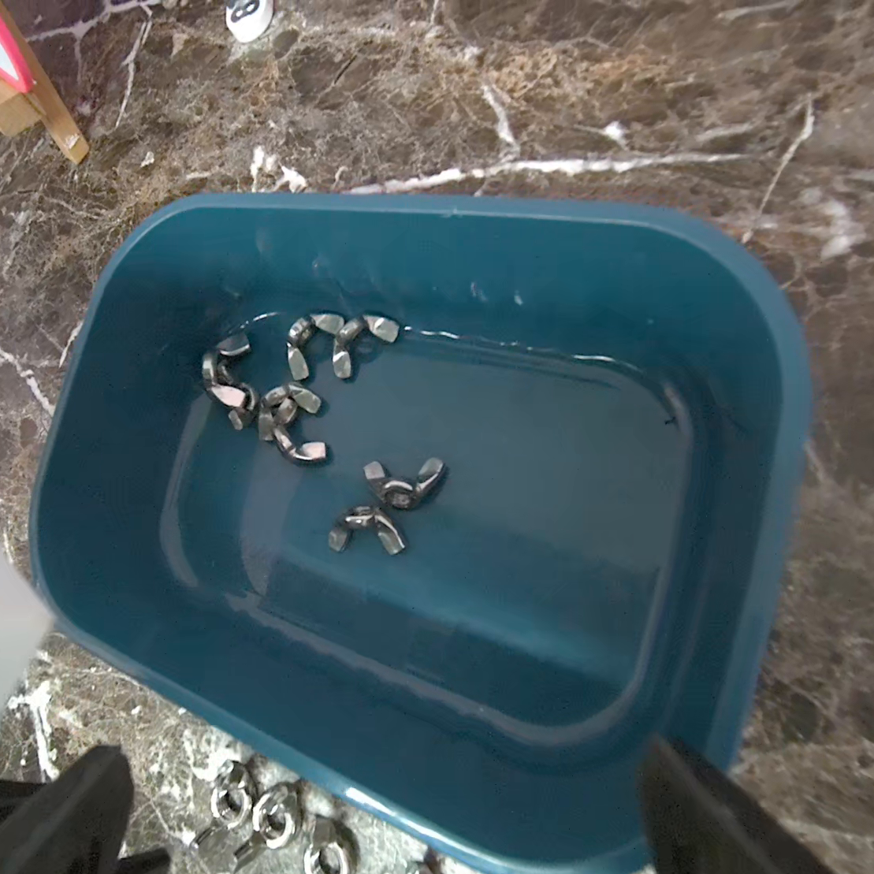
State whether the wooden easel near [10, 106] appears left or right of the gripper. Left
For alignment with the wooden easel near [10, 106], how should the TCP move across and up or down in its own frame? Left: 210 millimetres / up: 128 millimetres
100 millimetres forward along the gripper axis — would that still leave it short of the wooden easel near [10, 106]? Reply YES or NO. YES
